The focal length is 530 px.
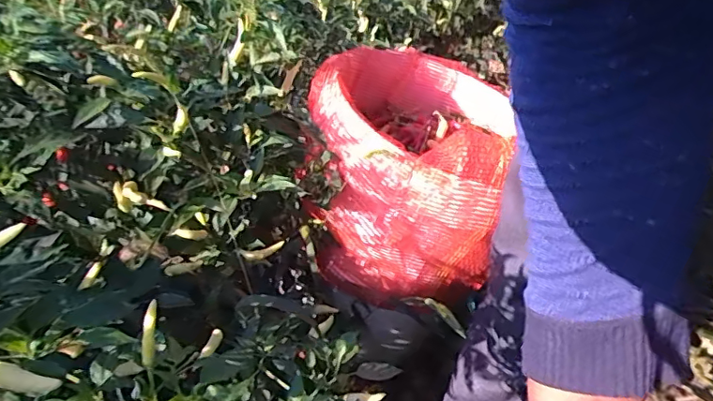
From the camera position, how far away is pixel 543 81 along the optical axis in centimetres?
26.8

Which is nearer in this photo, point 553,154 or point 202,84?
point 553,154

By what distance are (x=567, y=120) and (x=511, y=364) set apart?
37.9cm

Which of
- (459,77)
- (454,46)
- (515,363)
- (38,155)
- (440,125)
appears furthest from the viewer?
(454,46)

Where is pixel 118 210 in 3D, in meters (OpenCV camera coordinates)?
(-0.242, 0.010, 0.539)

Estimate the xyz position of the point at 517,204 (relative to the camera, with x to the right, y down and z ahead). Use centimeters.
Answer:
(15.0, 0.4, 49.4)

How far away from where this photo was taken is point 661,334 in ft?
0.939

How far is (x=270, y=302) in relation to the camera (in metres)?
0.465

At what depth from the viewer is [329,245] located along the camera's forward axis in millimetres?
648

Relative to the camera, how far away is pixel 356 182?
581 millimetres

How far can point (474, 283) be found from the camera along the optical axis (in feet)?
2.202

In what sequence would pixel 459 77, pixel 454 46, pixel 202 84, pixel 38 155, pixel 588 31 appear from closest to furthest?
pixel 588 31, pixel 38 155, pixel 202 84, pixel 459 77, pixel 454 46

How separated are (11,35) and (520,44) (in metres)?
0.383

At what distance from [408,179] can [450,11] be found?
689 millimetres

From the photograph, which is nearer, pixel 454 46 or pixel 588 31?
pixel 588 31

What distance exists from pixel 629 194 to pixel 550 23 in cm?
9.3

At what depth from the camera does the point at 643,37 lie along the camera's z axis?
24.0cm

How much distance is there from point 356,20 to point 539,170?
71.8cm

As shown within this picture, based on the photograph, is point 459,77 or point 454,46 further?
point 454,46

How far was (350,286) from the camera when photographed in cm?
65.4

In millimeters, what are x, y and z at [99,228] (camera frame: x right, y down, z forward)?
(-257, 28, 532)

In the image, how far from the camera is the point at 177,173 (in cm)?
53.9

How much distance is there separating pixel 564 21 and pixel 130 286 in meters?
0.398
